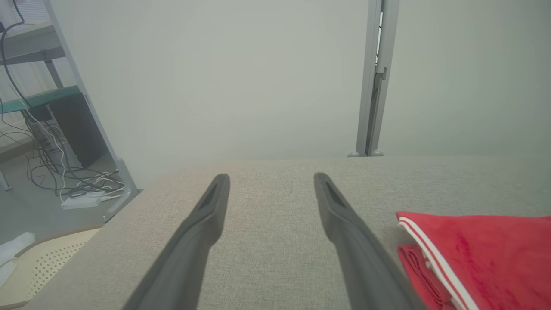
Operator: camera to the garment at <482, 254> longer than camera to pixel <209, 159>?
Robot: Nope.
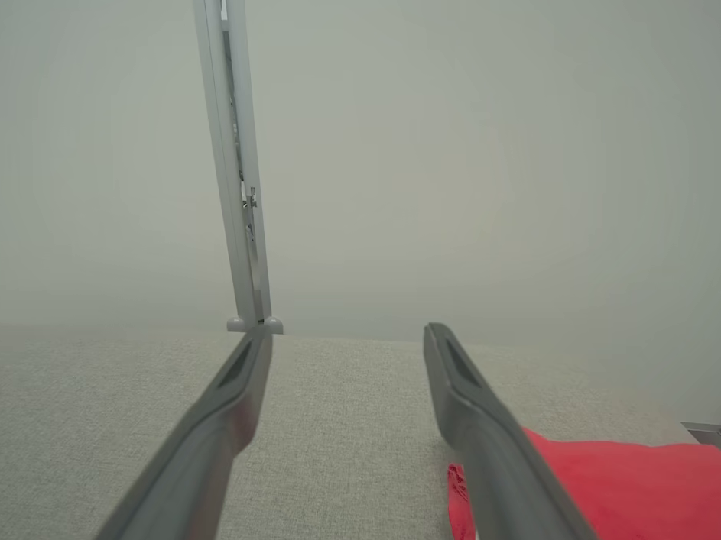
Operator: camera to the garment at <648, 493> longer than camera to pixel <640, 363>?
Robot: Nope.
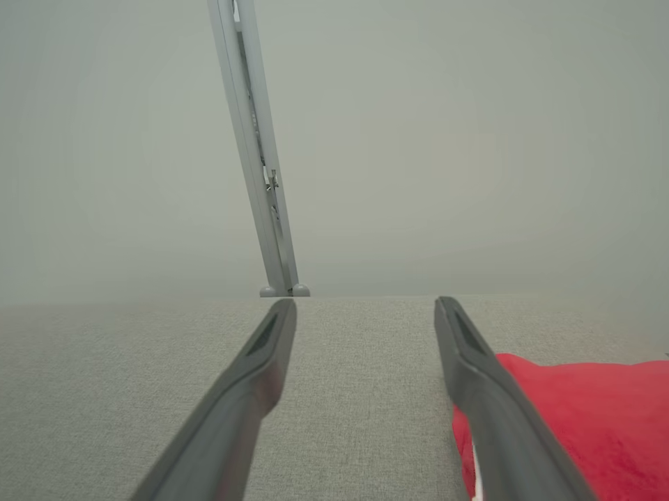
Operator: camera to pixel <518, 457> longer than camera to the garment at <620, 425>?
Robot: Nope.
